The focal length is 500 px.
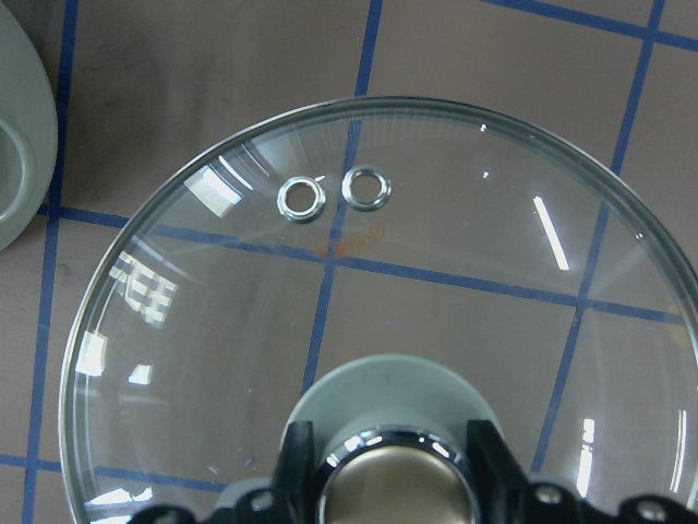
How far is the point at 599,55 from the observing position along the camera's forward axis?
0.426m

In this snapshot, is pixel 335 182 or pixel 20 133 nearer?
pixel 335 182

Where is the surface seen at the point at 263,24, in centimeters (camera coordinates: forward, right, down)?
(40.6, -7.4, -18.9)

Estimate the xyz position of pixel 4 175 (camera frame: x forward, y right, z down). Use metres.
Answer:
(0.323, -0.226, -0.054)

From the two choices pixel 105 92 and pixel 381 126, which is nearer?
pixel 381 126

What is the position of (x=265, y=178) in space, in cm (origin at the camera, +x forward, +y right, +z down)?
(20.2, -3.6, -3.2)

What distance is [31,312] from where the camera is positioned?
0.437 meters

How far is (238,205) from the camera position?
207mm

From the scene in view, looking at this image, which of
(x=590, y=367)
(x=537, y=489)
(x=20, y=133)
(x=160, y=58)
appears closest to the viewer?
(x=537, y=489)

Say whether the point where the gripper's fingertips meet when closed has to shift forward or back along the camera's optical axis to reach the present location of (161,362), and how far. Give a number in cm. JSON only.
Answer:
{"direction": "forward", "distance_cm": 5.9}

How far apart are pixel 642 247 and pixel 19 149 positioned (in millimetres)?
331

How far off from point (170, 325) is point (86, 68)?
29.4 centimetres

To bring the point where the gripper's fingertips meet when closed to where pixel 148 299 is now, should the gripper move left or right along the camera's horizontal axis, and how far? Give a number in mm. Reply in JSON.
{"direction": "left", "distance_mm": 94}

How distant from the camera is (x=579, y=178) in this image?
186 millimetres

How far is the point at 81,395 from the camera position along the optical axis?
0.621ft

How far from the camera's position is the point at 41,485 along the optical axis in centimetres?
46.8

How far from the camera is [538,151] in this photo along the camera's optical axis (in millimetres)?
186

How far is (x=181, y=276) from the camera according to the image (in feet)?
0.690

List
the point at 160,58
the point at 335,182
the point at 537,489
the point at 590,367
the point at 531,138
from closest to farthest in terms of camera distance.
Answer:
the point at 537,489 < the point at 531,138 < the point at 335,182 < the point at 160,58 < the point at 590,367

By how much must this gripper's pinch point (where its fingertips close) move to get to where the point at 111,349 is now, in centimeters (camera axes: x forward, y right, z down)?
(3.7, -10.6, -2.4)

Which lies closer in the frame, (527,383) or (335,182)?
(335,182)

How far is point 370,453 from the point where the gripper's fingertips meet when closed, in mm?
33

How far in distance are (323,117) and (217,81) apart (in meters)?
0.265

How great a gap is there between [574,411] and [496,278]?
0.462 ft

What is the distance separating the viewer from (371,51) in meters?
0.415

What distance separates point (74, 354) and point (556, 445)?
1.438 feet
